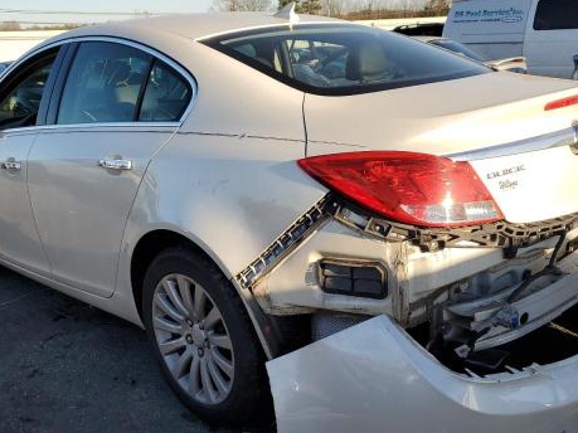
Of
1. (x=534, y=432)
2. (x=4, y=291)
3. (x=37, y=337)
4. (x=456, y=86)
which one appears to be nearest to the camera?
(x=534, y=432)

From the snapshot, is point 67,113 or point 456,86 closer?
point 456,86

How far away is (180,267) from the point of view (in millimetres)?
2680

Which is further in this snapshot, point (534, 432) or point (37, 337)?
point (37, 337)

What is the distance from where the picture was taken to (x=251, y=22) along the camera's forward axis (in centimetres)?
331

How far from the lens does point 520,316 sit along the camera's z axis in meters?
2.14

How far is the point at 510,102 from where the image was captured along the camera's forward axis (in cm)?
233

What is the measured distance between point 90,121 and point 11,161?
0.71 meters

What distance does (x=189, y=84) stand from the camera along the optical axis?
2.83 metres

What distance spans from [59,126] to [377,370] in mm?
2290

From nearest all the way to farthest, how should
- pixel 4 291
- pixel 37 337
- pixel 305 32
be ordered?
pixel 305 32
pixel 37 337
pixel 4 291

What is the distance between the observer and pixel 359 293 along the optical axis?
7.00ft

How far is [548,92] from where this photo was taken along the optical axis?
2.48 m

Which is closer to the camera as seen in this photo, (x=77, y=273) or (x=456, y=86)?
(x=456, y=86)

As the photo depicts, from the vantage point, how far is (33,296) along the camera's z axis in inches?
178

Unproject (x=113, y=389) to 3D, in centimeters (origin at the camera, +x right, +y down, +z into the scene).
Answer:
(-87, 86, 325)

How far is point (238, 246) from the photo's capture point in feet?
7.80

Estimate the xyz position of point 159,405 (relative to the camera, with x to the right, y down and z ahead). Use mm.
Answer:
(-608, 888, 3073)

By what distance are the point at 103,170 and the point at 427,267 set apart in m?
1.64

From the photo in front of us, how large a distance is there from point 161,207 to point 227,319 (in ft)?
1.76

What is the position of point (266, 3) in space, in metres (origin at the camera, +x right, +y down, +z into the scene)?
(-1.96, -18.44, 58.49)

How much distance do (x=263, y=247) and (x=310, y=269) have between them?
20 cm

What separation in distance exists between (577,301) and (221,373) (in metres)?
1.41
